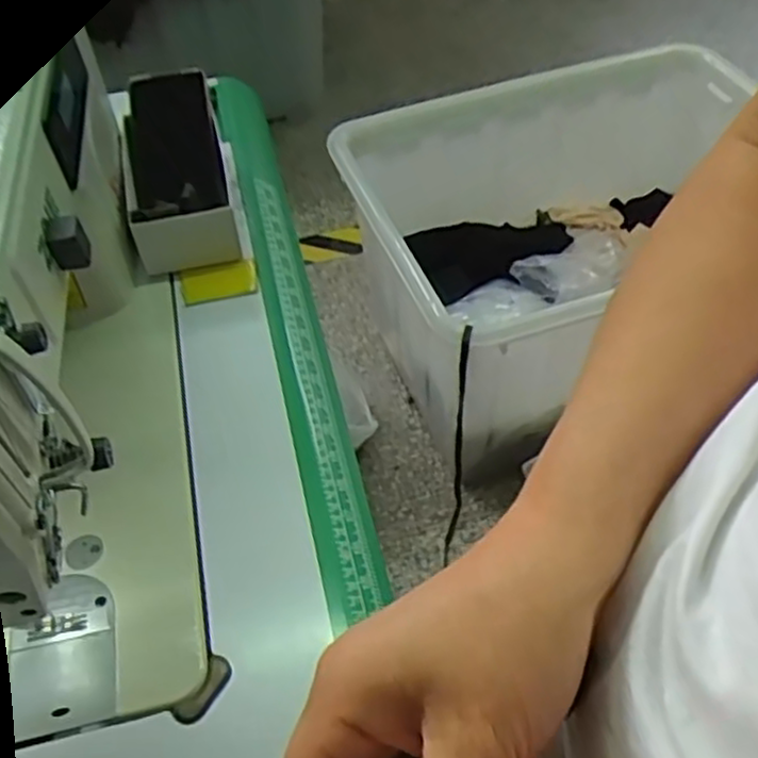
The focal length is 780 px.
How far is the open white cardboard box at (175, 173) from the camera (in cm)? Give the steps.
Opposite edges: (152, 75), (190, 270)
Real size ~ 19.0 cm
Apparent size = sqrt((190 - 152)**2 + (270 - 75)**2) = 199 px
Depth = focal length * real size / apparent size = 780 * 19.0 / 199 = 74.5 cm
